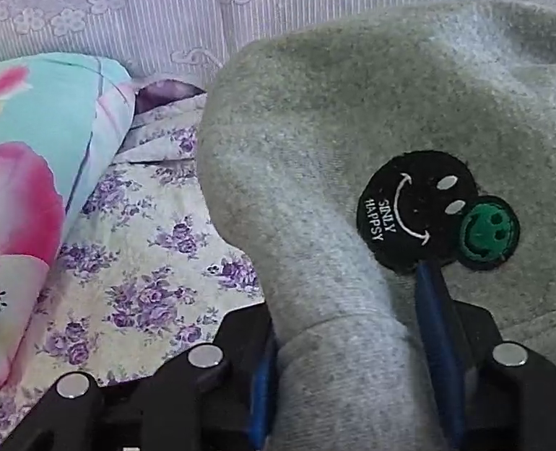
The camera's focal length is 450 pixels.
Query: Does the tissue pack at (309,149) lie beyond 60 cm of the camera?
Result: I'd need a view that shows the tissue pack, and this one doesn't.
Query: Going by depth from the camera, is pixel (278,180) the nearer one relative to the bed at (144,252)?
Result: yes
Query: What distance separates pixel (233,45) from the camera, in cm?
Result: roughly 53 cm
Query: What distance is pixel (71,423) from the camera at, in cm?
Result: roughly 7 cm
